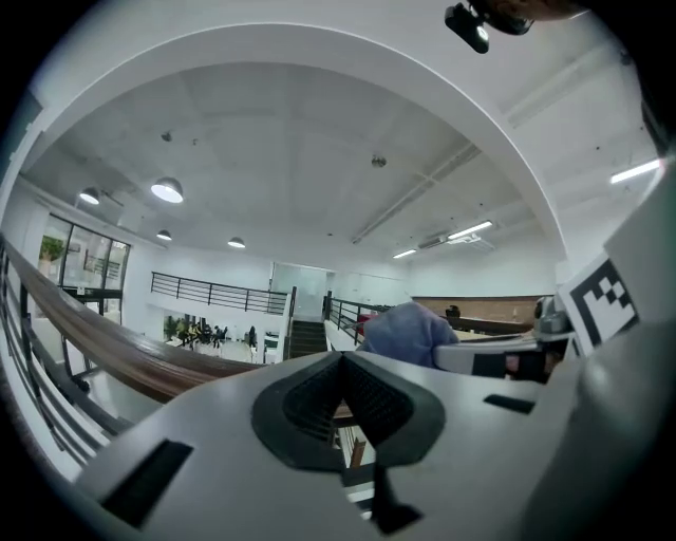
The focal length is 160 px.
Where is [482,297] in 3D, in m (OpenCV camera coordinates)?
(4.320, 0.796, 3.955)

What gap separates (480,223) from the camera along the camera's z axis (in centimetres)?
288.8

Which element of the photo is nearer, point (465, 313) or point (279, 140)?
point (279, 140)

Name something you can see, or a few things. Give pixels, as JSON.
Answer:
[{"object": "cloth", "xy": [409, 333]}, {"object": "handrail", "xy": [115, 348]}]

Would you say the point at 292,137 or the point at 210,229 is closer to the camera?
the point at 292,137

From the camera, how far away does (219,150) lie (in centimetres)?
234.4

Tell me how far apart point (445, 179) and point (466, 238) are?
1767 millimetres

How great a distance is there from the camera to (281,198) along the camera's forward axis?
429.8 cm

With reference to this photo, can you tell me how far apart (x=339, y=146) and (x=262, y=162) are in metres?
1.75

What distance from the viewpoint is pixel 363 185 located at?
11.494 feet

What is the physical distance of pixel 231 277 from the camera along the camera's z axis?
5.66 meters

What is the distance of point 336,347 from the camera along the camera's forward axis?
168.50 inches

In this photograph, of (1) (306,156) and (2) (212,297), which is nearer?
(1) (306,156)

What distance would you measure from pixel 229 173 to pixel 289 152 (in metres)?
1.78

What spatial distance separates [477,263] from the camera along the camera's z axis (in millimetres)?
4212

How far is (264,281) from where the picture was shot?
19.981 feet

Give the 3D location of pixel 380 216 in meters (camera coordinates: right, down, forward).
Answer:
(1.147, -1.652, 4.515)

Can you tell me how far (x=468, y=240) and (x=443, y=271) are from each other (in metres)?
2.32
